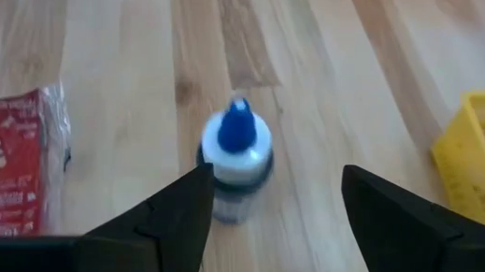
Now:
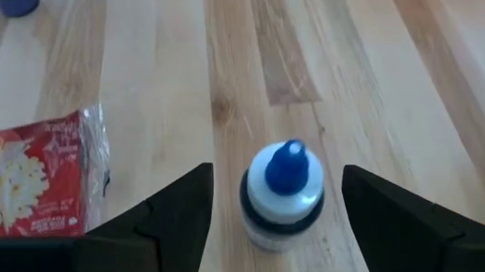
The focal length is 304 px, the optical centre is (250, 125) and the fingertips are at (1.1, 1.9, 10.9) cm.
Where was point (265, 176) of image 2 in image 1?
[217, 137]
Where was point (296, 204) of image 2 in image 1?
[246, 160]
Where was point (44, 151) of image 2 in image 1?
[0, 128]
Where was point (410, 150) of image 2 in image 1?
[360, 131]
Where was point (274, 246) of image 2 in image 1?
[230, 211]
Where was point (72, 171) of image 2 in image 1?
[31, 148]
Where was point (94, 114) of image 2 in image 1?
[55, 93]
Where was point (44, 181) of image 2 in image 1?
[0, 158]
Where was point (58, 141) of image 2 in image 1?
[15, 118]
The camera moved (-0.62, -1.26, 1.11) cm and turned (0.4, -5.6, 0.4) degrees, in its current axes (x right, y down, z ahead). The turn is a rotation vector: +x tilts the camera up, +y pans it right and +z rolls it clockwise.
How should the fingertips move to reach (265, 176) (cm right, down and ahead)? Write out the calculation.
Same point in image 1: (217, 137)
Lens distortion: small
Without the rotation = (217, 137) rotated by (-0.4, 5.6, -0.4) degrees = (247, 139)
Shift in y = 139 − 176 = -37 px
Pixels from centre = 139 − 125 = 14 px
Depth = (focal length × move down − pixels from centre × move ahead) ÷ shift = (304 × (-1.26) − 14 × 1.11) ÷ (-37) = (-383.04 − 15.54) ÷ (-37) = -398.58 ÷ (-37) = 10.8 cm
Right of the camera = (x − centre x) × depth ÷ focal length = (265 − 250) × 10.8 ÷ 304 = 0.5 cm
Down from the camera = (y − centre y) × depth ÷ focal length = (176 − 125) × 10.8 ÷ 304 = 1.8 cm
Offset = (right, down, depth) − fingertips = (0.5, 1.8, 10.8) − (1.1, 1.9, 10.9) = (-0.6, -0.1, -0.1) cm
Between the fingers? yes
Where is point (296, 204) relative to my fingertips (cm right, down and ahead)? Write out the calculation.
Same point in image 1: (246, 160)
Lens distortion: small
Without the rotation = (246, 160) rotated by (-0.4, 5.6, -0.4) degrees = (276, 162)
Shift in y = 162 − 204 = -42 px
Pixels from centre = 162 − 125 = 37 px
Depth = (focal length × move down − pixels from centre × move ahead) ÷ shift = (304 × (-1.26) − 37 × 1.11) ÷ (-42) = (-383.04 − 41.07) ÷ (-42) = -424.11 ÷ (-42) = 10.1 cm
Right of the camera = (x − centre x) × depth ÷ focal length = (296 − 250) × 10.1 ÷ 304 = 1.5 cm
Down from the camera = (y − centre y) × depth ÷ focal length = (204 − 125) × 10.1 ÷ 304 = 2.6 cm
Offset = (right, down, depth) − fingertips = (1.5, 2.6, 10.1) − (1.1, 1.9, 10.9) = (0.4, 0.7, -0.8) cm
Between the fingers? yes
